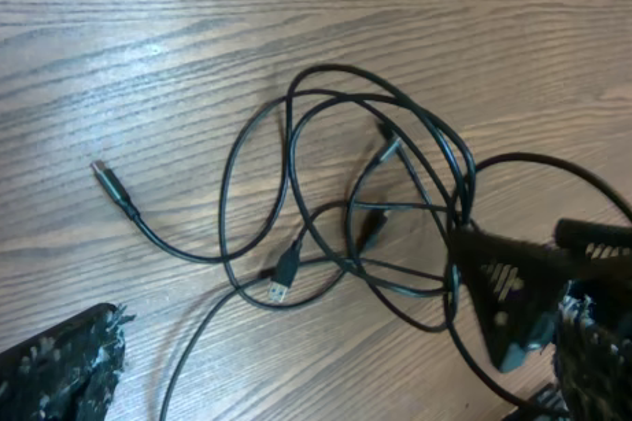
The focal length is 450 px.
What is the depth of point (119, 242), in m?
0.295
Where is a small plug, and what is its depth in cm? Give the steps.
Location: (291, 258)
Edges: (274, 302), (296, 241)
Size in the image = √((296 - 274)² + (302 - 241)²) = 65 px
Real size ≈ 5.2 cm
Distance = focal length × real size / size in the image = 450 × 5.2 / 65 = 36.0 cm
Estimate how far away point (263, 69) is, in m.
0.338
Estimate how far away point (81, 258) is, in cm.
28.3
